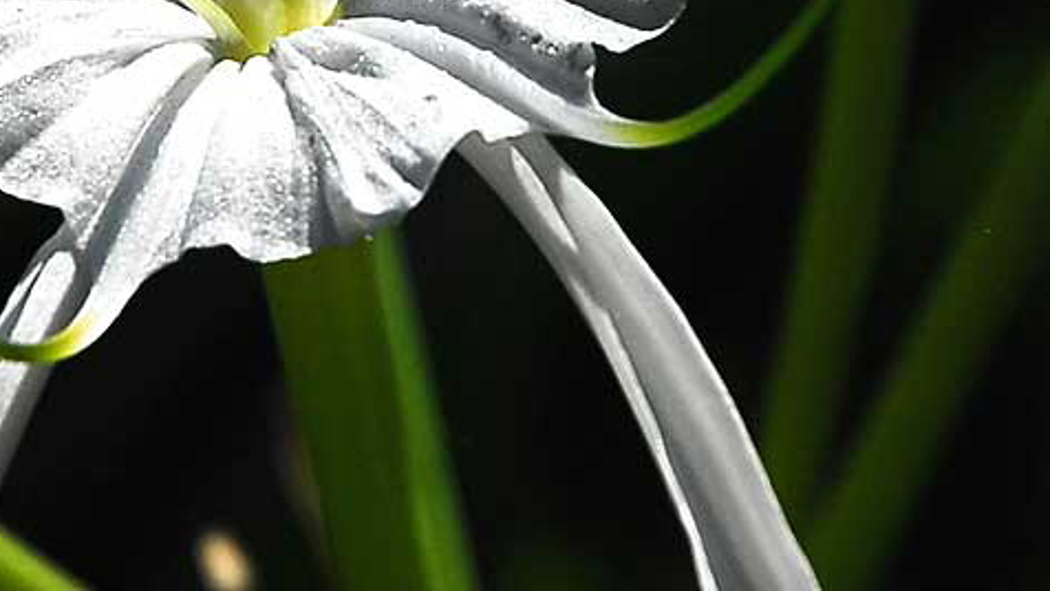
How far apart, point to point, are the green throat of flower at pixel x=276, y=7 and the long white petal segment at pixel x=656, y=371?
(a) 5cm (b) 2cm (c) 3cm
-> a
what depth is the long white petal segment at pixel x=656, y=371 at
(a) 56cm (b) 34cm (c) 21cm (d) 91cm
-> b
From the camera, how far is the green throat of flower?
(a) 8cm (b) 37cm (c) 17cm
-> b
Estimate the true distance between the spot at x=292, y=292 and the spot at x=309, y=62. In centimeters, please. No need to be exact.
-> 2cm
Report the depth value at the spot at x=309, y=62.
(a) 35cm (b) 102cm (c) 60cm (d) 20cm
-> a
